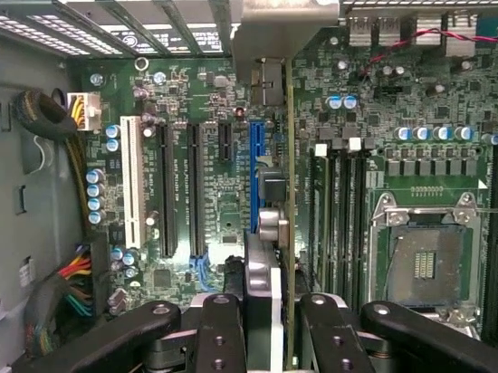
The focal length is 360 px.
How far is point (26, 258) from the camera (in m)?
0.187
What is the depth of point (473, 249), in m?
0.244
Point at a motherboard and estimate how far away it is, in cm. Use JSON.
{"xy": [397, 132], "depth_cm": 23.0}
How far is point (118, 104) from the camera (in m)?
0.235
